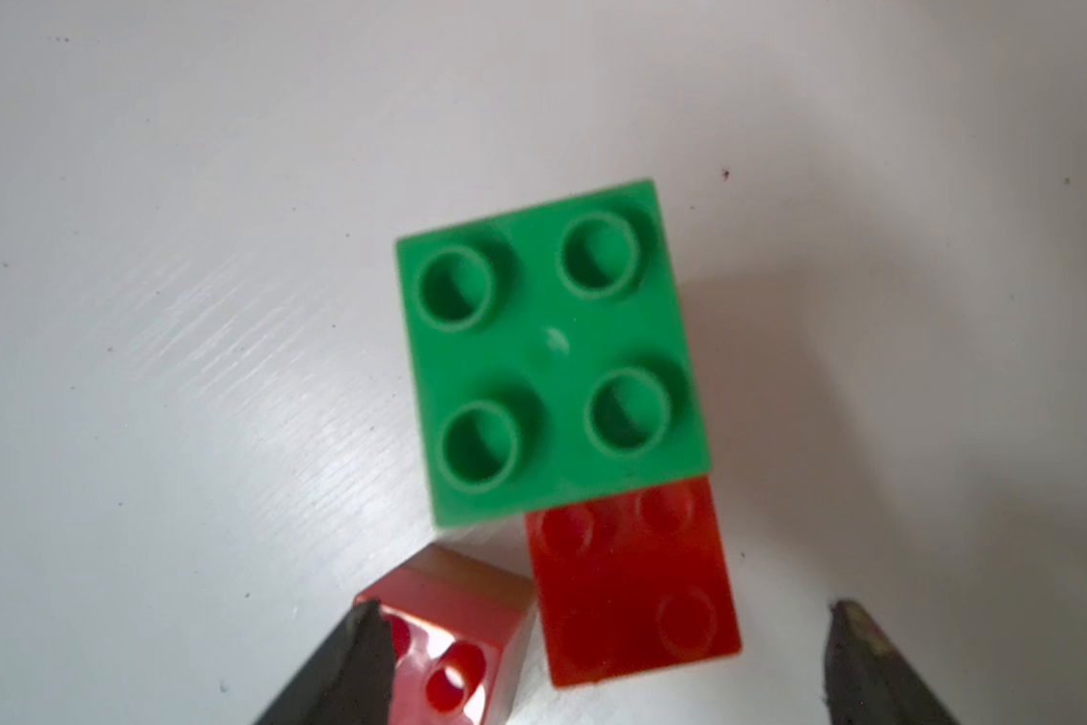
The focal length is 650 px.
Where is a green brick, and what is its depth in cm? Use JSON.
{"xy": [543, 308], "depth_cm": 7.7}
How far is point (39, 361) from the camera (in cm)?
17.6
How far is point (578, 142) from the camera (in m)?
0.17
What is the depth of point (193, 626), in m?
0.16
